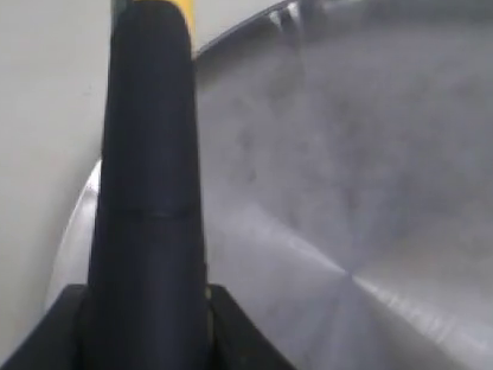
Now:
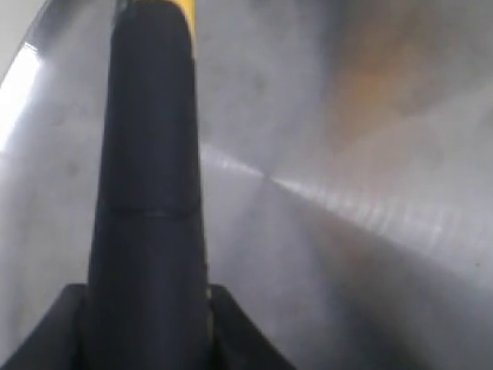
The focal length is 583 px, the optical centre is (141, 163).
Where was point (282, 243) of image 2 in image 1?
[357, 331]
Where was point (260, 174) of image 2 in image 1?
[342, 271]
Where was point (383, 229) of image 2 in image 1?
[442, 337]
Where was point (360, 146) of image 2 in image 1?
[431, 270]
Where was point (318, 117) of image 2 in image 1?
[397, 239]
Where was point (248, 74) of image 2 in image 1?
[340, 188]
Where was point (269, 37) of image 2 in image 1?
[362, 163]
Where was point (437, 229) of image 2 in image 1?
[484, 346]
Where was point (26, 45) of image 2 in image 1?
hidden
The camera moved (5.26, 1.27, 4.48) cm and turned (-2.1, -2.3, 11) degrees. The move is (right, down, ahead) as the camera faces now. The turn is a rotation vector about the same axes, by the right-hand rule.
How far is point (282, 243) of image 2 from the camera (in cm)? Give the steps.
Match in image 1: (357, 331)
Lens distortion: small
Without the rotation = (357, 331) rotated by (2.1, 2.3, -11) degrees = (408, 264)
Shift in x = 408 - 282 = 126 px
Pixels from centre = 408 - 141 = 267 px
Depth = (focal length · move right - pixels from centre · move ahead) / shift = (583 · 5.26 - 267 · 4.48) / 126 = (3066.58 - 1196.16) / 126 = 1870.42 / 126 = 14.8 cm
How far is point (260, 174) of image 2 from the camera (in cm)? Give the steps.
Match in image 1: (342, 271)
Lens distortion: small
Without the rotation = (342, 271) rotated by (2.1, 2.3, -11) degrees = (383, 208)
Shift in x = 383 - 260 = 123 px
Pixels from centre = 383 - 141 = 242 px
Depth = (focal length · move right - pixels from centre · move ahead) / shift = (583 · 5.26 - 242 · 4.48) / 123 = (3066.58 - 1084.16) / 123 = 1982.42 / 123 = 16.1 cm
